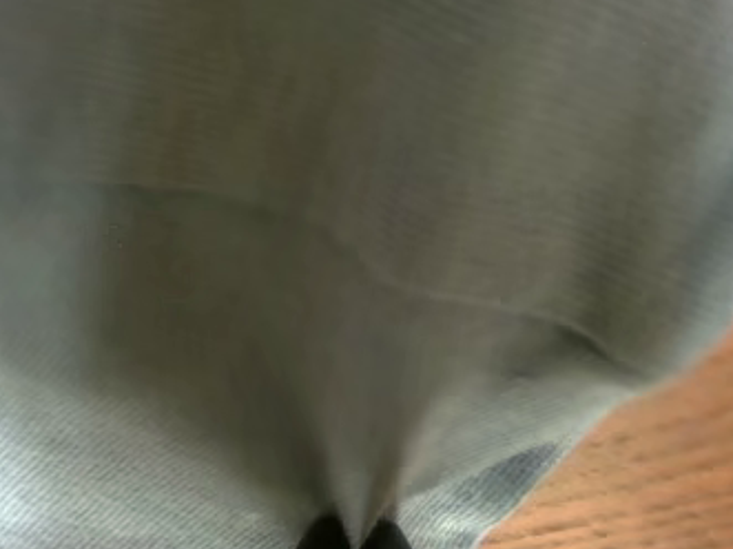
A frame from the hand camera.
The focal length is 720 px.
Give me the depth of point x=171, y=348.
0.080 metres
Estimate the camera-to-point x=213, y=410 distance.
0.085 metres
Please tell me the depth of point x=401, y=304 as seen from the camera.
0.077 metres
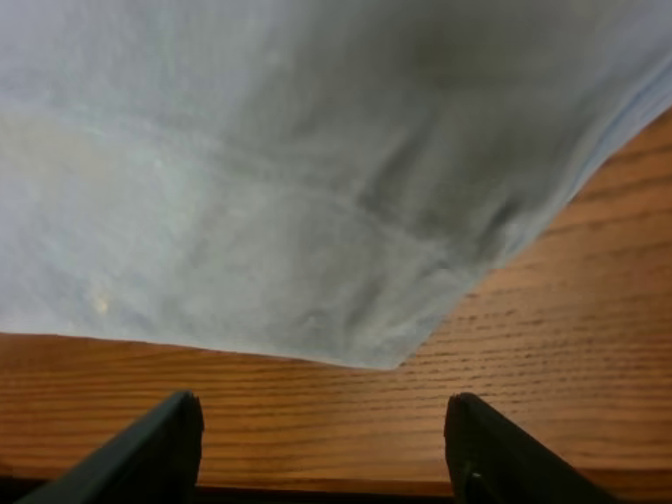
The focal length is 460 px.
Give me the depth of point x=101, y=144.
0.139 metres
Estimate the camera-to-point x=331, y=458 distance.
0.202 metres
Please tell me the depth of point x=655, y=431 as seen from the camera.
0.160 metres
